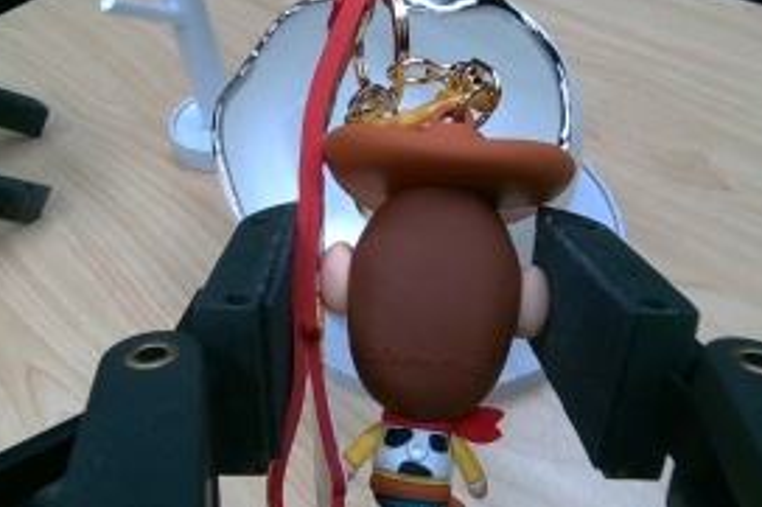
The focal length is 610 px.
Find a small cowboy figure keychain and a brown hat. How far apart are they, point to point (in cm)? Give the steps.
Small cowboy figure keychain: at (438, 295), depth ≈ 8.2 cm
Brown hat: at (385, 158), depth ≈ 8.7 cm
Offset in the image plane ≈ 2.0 cm
Depth offset = 8.7 - 8.2 = 0.5 cm
Distance = sqrt(offset in the image plane^2 + depth offset^2) = sqrt(2.0^2 + 0.5^2) = 2.1 cm
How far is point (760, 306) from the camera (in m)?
0.25
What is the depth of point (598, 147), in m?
0.33
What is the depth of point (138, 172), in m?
0.34
